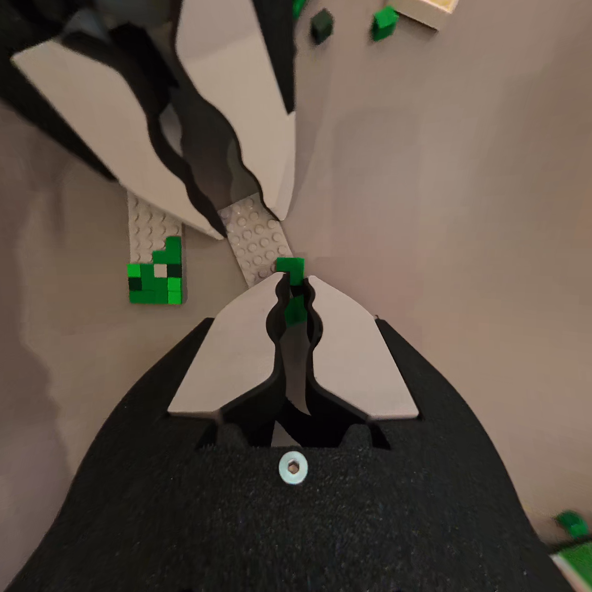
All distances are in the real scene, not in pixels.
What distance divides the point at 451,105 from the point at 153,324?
221 mm

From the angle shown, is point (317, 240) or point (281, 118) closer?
point (281, 118)

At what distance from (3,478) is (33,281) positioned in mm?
143

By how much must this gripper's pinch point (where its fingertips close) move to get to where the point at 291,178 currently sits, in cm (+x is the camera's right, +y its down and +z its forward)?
(-0.2, -4.7, -2.3)

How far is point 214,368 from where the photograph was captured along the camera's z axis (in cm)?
7.5

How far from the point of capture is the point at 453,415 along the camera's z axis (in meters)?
0.063

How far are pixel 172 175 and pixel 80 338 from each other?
13.1 centimetres

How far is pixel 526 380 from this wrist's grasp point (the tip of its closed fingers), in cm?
15.8

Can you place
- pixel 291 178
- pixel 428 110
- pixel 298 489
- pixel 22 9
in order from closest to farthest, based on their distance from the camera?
pixel 298 489, pixel 22 9, pixel 291 178, pixel 428 110

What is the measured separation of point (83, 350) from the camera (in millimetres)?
163

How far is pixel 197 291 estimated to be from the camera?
15.7 cm

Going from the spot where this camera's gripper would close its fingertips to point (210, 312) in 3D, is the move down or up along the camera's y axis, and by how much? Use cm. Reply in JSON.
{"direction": "down", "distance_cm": 2.0}

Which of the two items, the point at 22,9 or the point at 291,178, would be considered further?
the point at 291,178

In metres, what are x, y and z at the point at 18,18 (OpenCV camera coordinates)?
(-0.075, -0.075, 0.067)

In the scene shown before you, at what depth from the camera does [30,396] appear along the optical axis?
167 mm

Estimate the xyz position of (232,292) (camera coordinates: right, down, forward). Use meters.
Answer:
(-0.040, -0.002, 0.156)

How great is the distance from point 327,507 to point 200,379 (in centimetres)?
4.5

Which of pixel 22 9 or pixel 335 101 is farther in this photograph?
pixel 335 101

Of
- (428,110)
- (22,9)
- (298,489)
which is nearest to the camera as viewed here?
(298,489)

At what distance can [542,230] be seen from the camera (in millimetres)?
146

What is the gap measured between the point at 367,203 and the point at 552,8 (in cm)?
13.9

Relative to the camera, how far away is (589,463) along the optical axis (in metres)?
0.160

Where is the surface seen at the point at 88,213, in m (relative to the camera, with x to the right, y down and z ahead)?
(-0.128, -0.051, 0.154)

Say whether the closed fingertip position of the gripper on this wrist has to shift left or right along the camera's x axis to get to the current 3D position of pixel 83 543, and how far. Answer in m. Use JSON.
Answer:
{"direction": "left", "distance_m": 0.034}

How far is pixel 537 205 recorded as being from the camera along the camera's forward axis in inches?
5.70

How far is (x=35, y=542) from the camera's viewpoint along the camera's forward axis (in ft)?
0.585
